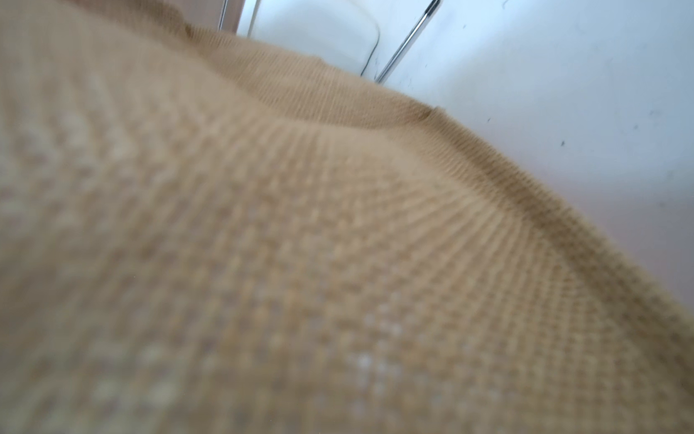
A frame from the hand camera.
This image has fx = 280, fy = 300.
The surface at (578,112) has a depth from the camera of 0.14m.
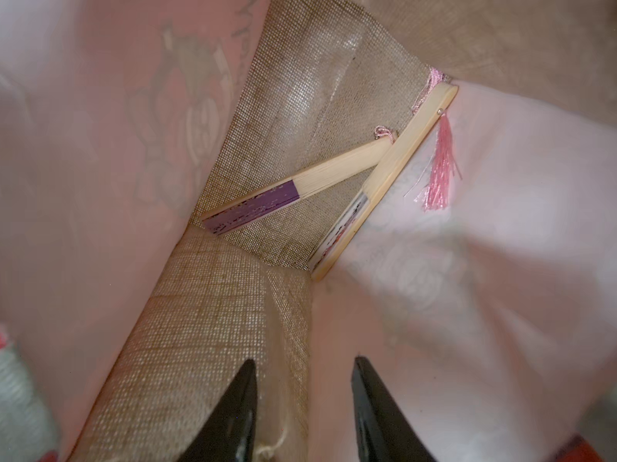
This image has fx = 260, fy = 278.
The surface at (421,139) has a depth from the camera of 0.23m.
